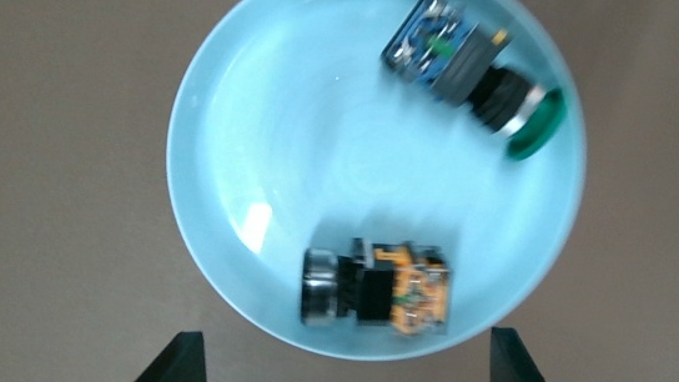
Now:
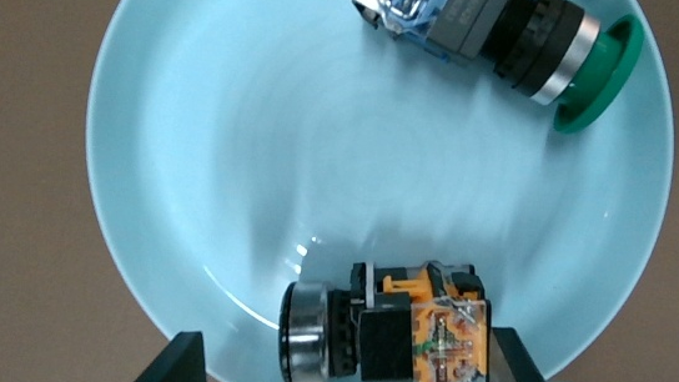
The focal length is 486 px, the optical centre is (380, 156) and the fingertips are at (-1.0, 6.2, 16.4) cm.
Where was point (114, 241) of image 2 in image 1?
[176, 206]
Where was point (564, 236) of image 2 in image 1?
[503, 230]
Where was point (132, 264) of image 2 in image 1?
[187, 223]
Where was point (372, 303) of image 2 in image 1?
[372, 265]
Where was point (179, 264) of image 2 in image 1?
[218, 226]
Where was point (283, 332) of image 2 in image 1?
[304, 283]
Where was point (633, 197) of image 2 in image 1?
[552, 207]
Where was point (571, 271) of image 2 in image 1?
[505, 254]
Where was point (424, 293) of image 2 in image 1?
[405, 262]
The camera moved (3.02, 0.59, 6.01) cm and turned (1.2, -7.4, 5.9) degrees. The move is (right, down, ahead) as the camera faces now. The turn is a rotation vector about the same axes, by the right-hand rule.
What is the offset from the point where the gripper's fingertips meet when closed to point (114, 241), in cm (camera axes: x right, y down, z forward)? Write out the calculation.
Match in image 1: (176, 206)
Lens distortion: small
Corrected for the turn = (176, 206) rotated by (-1.2, 7.4, -5.9) degrees = (252, 231)
Shift in x = 252 - 114 = 138 px
Pixels from centre = 252 - 380 = -128 px
Depth = (focal length · move right - pixels from centre · move ahead) / shift = (486 · 3.02 - (-128) · 6.01) / 138 = (1467.72 - (-769.28)) / 138 = 2237 / 138 = 16.2 cm
Right of the camera = (x - centre x) · depth / focal length = (114 - 380) · 16.2 / 486 = -8.9 cm
Down from the camera = (y - centre y) · depth / focal length = (241 - 156) · 16.2 / 486 = 2.8 cm
From the fingertips = (right, down, depth) - fingertips = (-8.9, 2.8, 16.2) - (-1.0, 6.2, 16.4) = (-7.9, -3.4, -0.2) cm
Between the fingers? no
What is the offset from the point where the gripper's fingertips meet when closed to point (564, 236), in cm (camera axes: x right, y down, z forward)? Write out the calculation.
Match in image 1: (503, 230)
Lens distortion: small, but there's too little parallax to triangulate reliably
Depth by eye ≈ 17.0 cm
Right of the camera = (x - centre x) · depth / focal length = (564 - 380) · 17.0 / 486 = 6.4 cm
Down from the camera = (y - centre y) · depth / focal length = (236 - 156) · 17.0 / 486 = 2.8 cm
From the fingertips = (right, down, depth) - fingertips = (6.4, 2.8, 17.0) - (-1.0, 6.2, 16.4) = (7.4, -3.4, 0.6) cm
Between the fingers? no
